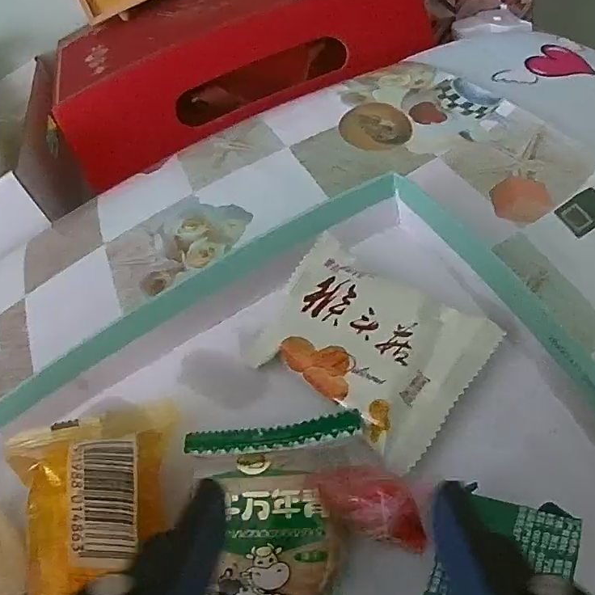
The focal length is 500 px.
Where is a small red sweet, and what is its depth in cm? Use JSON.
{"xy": [373, 506], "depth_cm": 14.9}
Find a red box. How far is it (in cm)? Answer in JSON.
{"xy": [236, 65], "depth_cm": 35.0}
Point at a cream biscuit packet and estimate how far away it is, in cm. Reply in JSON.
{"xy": [373, 348], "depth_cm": 18.0}
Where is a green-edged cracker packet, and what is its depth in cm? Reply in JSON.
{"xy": [276, 550], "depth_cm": 14.6}
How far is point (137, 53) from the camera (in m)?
0.34
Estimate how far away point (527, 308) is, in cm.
17.2
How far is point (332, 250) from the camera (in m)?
0.21
